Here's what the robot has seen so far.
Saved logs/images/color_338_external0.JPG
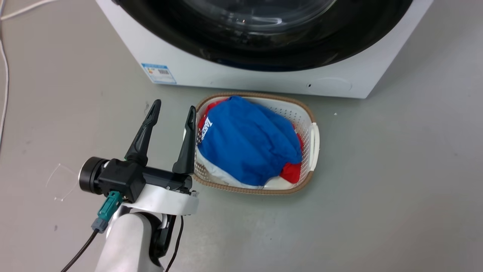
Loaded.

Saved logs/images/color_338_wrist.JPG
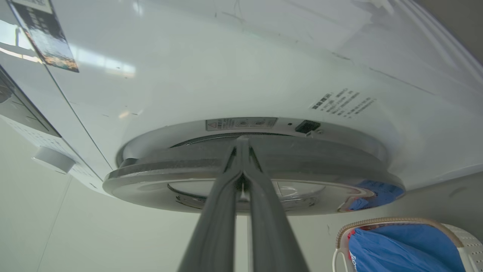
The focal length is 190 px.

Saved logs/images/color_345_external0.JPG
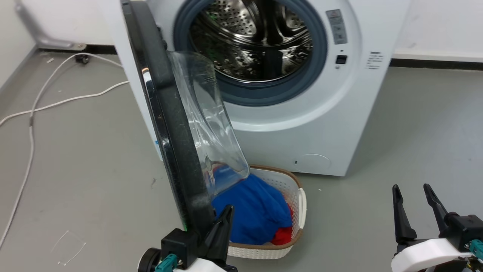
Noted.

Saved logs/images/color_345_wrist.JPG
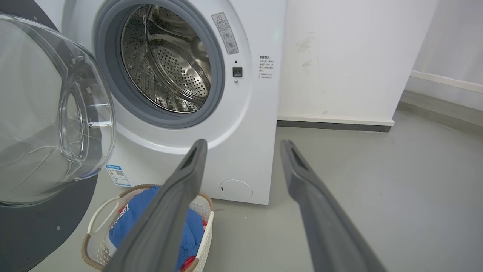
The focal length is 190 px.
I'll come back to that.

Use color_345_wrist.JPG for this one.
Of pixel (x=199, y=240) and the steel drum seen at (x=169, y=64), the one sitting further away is the steel drum seen at (x=169, y=64).
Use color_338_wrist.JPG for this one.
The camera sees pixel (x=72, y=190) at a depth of 86 cm.
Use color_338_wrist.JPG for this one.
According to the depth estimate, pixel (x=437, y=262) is 35 cm from the camera.
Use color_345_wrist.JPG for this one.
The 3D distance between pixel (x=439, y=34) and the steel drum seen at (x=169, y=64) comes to 163 cm.
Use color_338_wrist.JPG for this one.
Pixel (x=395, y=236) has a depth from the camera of 43 cm.
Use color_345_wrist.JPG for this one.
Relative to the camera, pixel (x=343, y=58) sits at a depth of 87 cm.
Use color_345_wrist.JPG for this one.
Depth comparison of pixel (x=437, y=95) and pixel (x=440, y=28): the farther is pixel (x=437, y=95).
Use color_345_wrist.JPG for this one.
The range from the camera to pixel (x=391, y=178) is 75 cm.
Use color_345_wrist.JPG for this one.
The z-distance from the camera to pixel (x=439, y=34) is 109 cm.
